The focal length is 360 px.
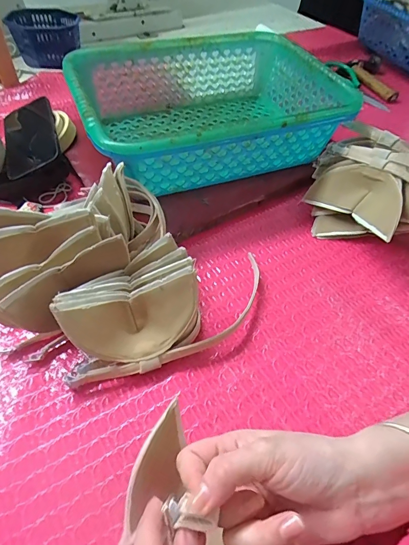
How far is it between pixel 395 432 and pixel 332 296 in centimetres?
20.7

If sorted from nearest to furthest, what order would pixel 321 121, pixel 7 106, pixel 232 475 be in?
pixel 232 475 < pixel 321 121 < pixel 7 106

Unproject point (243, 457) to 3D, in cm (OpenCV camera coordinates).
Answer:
(2.1, 9.9, 19.0)

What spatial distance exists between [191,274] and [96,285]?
93 mm

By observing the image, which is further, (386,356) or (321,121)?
(321,121)

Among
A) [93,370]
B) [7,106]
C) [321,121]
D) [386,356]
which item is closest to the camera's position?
[93,370]

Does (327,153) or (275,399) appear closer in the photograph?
(275,399)

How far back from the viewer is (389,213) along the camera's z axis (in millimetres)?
406

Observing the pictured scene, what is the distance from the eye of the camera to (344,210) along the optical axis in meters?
0.461

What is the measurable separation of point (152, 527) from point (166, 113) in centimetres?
57.4

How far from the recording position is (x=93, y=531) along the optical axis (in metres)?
0.265

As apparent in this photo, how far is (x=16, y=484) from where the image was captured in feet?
0.921

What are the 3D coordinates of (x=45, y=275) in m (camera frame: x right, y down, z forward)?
(-0.145, 0.003, 0.325)

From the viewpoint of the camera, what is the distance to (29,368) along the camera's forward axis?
34.1 centimetres

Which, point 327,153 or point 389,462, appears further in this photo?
point 327,153

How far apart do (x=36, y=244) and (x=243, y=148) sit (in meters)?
0.271

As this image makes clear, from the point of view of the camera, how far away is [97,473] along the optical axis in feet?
0.948

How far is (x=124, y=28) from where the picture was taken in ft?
2.648

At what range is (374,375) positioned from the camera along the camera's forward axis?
355 mm

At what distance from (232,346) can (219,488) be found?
187 mm

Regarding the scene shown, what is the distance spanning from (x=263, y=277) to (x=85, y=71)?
403mm

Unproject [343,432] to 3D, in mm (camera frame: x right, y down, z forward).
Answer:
(124, 142, 318)

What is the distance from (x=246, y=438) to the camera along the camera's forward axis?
0.738ft
